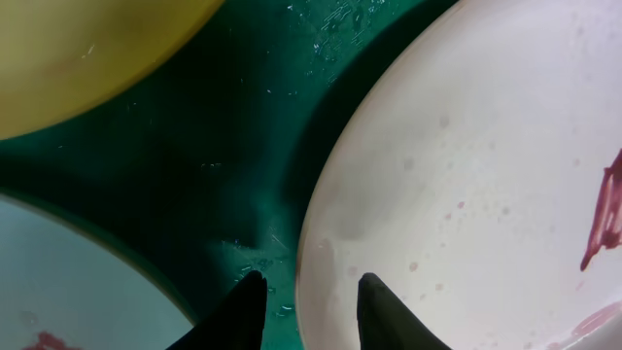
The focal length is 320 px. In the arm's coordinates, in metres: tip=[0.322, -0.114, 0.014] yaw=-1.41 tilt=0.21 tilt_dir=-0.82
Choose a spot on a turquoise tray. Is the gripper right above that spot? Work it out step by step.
Turquoise tray: pixel (233, 146)
Where the gripper would land: (302, 263)
Offset right in the image ~ -0.021 m
Offset up in the image ~ 0.041 m
Image right, in the arm's axes = (cos(yaw), sin(yaw)) = (cos(-1.41), sin(-1.41)) = (0.160, -0.987)
Image up, in the arm's axes = (-sin(yaw), cos(yaw)) = (0.987, 0.160)
Move = offset right * image right + offset up * image up = -0.021 * (0.160, -0.987) + 0.041 * (0.987, 0.160) = (0.037, 0.027) m
New position = tip + move = (0.322, -0.114) + (0.037, 0.027) = (0.359, -0.087) m
Distance to move = sqrt(0.037**2 + 0.027**2) = 0.046 m
Lined up (within 0.02 m)? 0.046 >= 0.02, so no
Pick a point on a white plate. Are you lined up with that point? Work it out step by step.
White plate: pixel (466, 194)
Where the gripper would land: (302, 263)
Offset right in the image ~ 0.058 m
Offset up in the image ~ 0.021 m
Image right, in the arm's axes = (cos(yaw), sin(yaw)) = (cos(-1.41), sin(-1.41)) = (0.160, -0.987)
Image up, in the arm's axes = (-sin(yaw), cos(yaw)) = (0.987, 0.160)
Move = offset right * image right + offset up * image up = 0.058 * (0.160, -0.987) + 0.021 * (0.987, 0.160) = (0.030, -0.054) m
New position = tip + move = (0.322, -0.114) + (0.030, -0.054) = (0.352, -0.168) m
Distance to move = sqrt(0.030**2 + (-0.054)**2) = 0.062 m
Lined up (within 0.02 m)? 0.062 >= 0.02, so no
